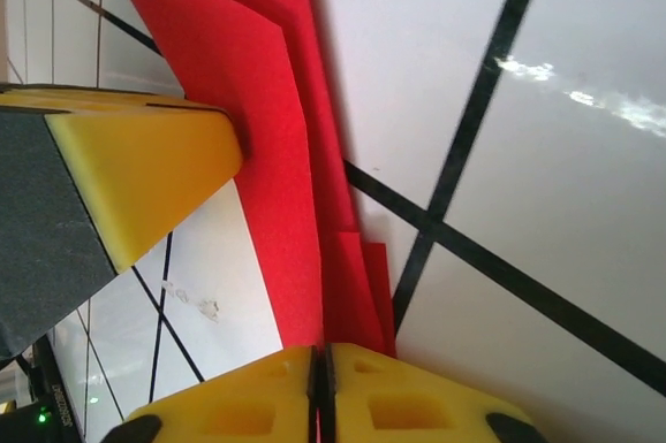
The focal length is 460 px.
Estimate the camera's range to the stacked folds at [279, 150]. I need it in millimetres. Number only.
105
how far is the stacked folds at [279, 150] off the gripper line vertically in the hand cam
I need it in millimetres.
up by 36
sideways move needed to align with the stacked folds at [279, 150]? I need it in millimetres.
left by 10
